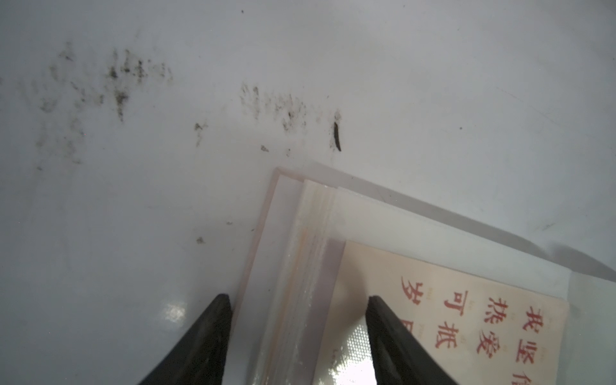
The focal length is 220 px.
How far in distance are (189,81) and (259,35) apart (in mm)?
40

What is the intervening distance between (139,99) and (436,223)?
15.9cm

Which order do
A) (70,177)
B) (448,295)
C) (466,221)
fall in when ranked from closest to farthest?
(70,177) → (448,295) → (466,221)

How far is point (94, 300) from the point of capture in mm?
87

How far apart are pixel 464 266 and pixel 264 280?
106mm

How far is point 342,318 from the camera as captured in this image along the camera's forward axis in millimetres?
98

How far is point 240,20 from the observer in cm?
10.5

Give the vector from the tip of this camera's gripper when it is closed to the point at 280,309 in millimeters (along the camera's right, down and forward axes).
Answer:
(-12, 2, 4)

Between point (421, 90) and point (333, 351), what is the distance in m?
0.138

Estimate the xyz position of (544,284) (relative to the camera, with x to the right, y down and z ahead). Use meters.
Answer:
(0.140, 0.053, 0.126)

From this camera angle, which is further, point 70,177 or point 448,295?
point 448,295

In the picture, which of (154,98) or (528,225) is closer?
(154,98)

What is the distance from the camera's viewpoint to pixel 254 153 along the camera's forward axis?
4.08 inches

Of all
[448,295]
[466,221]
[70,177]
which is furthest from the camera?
[466,221]

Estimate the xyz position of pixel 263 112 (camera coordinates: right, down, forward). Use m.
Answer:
(-0.020, -0.035, 0.106)

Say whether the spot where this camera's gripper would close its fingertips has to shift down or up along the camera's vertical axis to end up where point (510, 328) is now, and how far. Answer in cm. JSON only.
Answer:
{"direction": "down", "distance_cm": 1.9}

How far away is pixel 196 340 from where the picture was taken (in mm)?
69

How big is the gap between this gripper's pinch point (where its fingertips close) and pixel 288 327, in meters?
0.012

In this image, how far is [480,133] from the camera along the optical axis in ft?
0.445

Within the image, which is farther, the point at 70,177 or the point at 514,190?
the point at 514,190

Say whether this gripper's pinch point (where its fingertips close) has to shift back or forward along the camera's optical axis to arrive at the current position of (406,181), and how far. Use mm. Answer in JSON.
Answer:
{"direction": "forward", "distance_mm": 26}

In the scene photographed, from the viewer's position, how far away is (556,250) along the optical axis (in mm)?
146

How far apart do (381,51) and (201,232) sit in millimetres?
131

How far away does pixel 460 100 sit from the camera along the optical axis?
0.134 metres

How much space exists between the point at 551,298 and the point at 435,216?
0.249 ft

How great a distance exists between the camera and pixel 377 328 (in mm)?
84

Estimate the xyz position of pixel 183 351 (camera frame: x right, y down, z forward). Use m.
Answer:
(-0.037, 0.046, 0.065)
